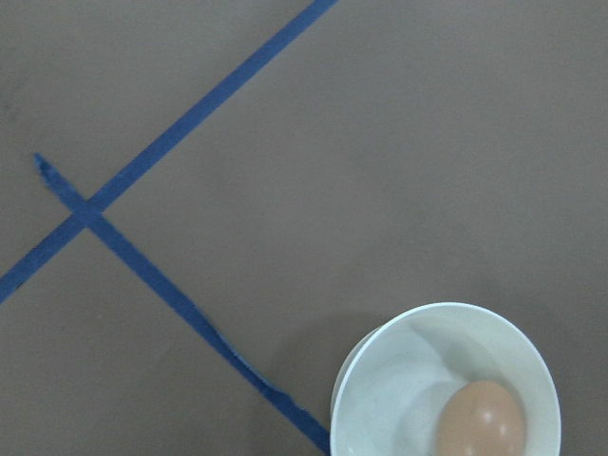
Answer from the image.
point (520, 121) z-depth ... 11.7 inches
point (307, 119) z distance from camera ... 10.6 inches
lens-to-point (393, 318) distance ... 10.4 inches
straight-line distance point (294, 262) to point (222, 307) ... 1.9 inches
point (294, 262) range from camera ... 10.1 inches
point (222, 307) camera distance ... 9.7 inches
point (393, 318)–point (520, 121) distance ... 6.3 inches
